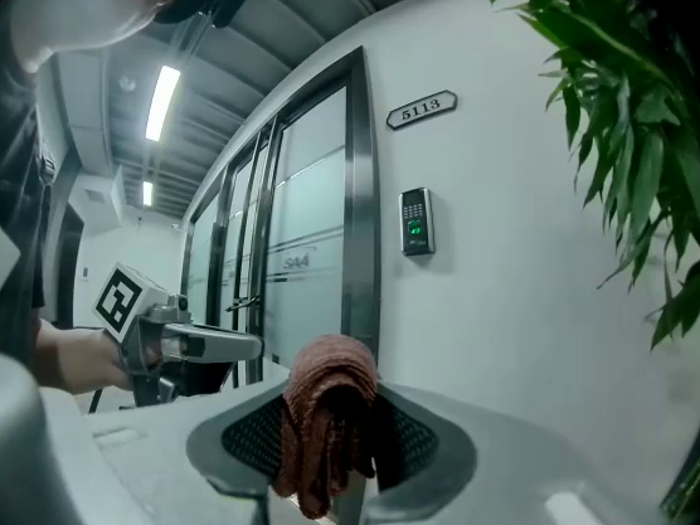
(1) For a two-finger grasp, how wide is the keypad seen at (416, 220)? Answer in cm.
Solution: about 8.4 cm
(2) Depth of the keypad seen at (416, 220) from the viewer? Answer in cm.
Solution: about 47.6 cm
